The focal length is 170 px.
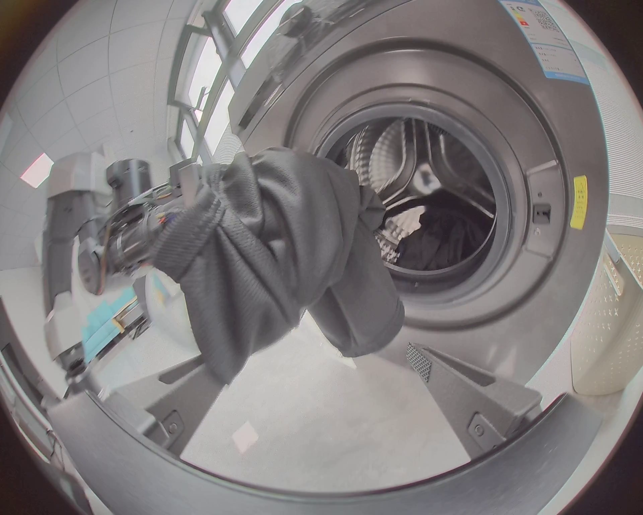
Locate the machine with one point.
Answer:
[563, 282]

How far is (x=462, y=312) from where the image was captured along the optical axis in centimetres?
23.1

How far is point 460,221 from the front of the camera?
0.941 feet

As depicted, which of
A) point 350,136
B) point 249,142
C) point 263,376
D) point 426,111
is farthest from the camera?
point 263,376

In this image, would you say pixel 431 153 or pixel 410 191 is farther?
pixel 410 191

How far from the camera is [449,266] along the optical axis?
11.53 inches

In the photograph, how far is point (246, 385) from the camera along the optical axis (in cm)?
57.7

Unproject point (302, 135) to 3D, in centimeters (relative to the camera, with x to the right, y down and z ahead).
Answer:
(-3.2, -19.9, 24.8)

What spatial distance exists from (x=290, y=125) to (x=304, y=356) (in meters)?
0.726

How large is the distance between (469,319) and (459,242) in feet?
0.483

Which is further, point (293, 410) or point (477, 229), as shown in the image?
point (293, 410)

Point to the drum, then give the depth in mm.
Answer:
(441, 240), 326 mm

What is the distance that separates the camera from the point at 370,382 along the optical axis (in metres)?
0.447

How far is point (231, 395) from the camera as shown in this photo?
1.791 feet

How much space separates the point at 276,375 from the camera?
588 millimetres

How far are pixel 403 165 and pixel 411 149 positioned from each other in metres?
0.050

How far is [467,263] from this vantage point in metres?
0.241

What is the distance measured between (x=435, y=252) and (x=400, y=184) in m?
0.233

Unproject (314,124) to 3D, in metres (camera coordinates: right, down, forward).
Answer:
(-0.011, -0.201, 0.225)
